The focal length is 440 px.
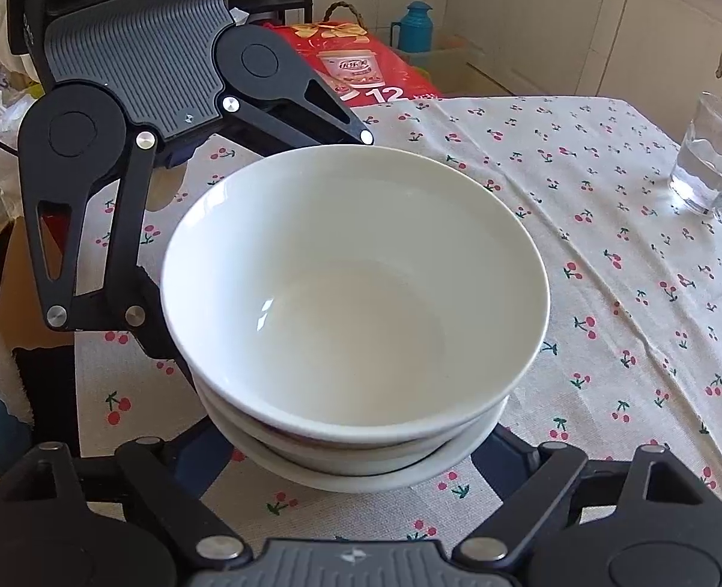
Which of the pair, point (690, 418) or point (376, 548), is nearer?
point (376, 548)

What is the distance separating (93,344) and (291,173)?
0.465ft

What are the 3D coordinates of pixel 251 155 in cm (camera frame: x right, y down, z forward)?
(-7.9, -10.2, 31.0)

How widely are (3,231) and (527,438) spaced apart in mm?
734

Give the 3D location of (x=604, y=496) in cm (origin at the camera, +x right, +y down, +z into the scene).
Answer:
(5.3, 4.3, 7.9)

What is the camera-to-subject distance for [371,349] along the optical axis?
0.469 ft

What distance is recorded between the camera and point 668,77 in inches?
34.31

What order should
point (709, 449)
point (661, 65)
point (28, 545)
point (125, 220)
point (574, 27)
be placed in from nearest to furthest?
point (28, 545), point (125, 220), point (709, 449), point (661, 65), point (574, 27)

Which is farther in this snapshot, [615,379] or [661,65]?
[661,65]

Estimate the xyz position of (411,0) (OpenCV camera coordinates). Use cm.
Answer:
(20.9, -120.1, 154.5)

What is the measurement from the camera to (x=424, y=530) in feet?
0.519

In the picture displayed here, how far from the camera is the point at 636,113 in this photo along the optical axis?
449 mm

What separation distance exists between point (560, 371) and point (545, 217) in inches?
4.80

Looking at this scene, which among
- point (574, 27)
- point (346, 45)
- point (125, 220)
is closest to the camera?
point (125, 220)

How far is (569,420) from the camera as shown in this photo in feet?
0.632

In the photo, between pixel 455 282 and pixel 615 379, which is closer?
pixel 455 282

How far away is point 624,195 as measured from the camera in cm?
32.1

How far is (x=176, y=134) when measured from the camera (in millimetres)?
148

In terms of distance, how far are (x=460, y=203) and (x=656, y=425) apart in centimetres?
16.5

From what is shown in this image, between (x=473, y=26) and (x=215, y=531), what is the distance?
1895 mm

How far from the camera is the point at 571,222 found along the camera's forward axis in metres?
0.288

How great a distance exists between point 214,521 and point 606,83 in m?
1.429

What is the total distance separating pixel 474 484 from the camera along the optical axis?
6.74 inches
